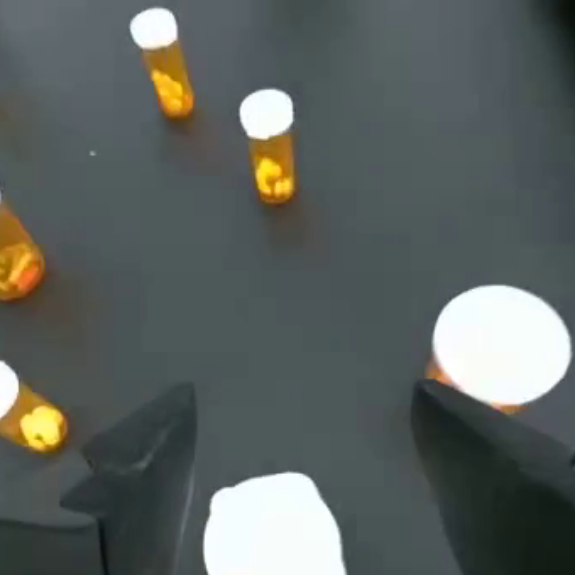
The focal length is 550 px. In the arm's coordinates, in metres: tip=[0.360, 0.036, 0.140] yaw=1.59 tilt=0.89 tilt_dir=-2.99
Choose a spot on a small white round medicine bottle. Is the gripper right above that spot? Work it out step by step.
Small white round medicine bottle: pixel (274, 540)
Spot straight below the gripper: (328, 520)
Error right in the image ≈ -0.013 m
Error up in the image ≈ -0.018 m
Image right, in the arm's axes = (cos(yaw), sin(yaw)) = (cos(1.59), sin(1.59)) = (-0.019, 1.000)
Image up, in the arm's axes = (-sin(yaw), cos(yaw)) = (-1.000, -0.019)
Move = error right * image right + error up * image up = -0.013 * (-0.019, 1.000) + (-0.018) * (-1.000, -0.019) = (0.018, -0.013) m
Target = tip + move = (0.360, 0.036) + (0.018, -0.013) = (0.378, 0.023) m
Length of the move = sqrt(0.018^2 + (-0.013)^2) = 0.022 m
Lined up (within 0.02 m)? 0.022 >= 0.02, so no
